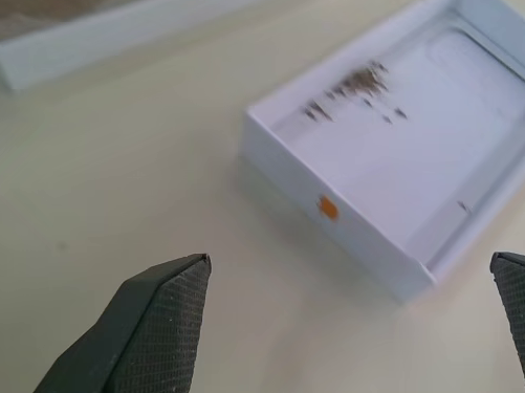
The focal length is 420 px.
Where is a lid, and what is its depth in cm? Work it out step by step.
Position in the image: (415, 134)
Endpoints: (344, 47), (508, 197)
Apparent size = sqrt((508 - 344)^2 + (197 - 47)^2) = 222 px
Real size ≈ 11.5 cm
Depth = focal length * real size / apparent size = 420 * 11.5 / 222 = 21.8 cm
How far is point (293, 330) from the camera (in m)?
0.164
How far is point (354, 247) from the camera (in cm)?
18.2
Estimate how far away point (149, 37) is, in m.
0.203
